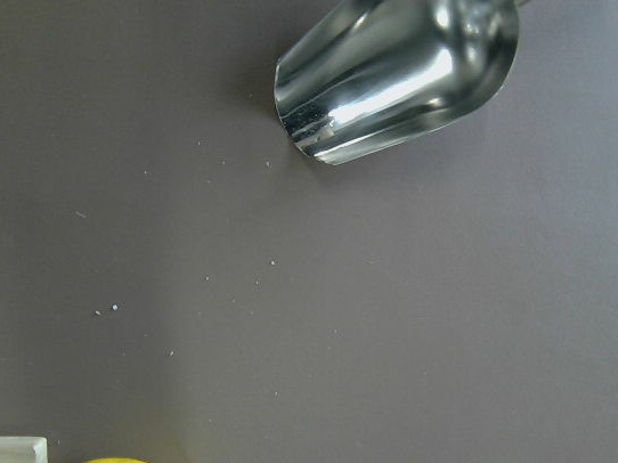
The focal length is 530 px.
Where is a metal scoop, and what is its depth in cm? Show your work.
Location: (387, 71)
Edge pixels: (275, 82), (503, 82)
Apparent span = 503 − 275 = 228 px
Real span ≈ 13.6 cm
Distance from the camera = focal length × real span ÷ apparent span = 530 × 13.6 ÷ 228 = 31.6 cm
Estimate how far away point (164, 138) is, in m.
0.328
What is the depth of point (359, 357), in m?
0.357
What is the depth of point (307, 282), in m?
0.348
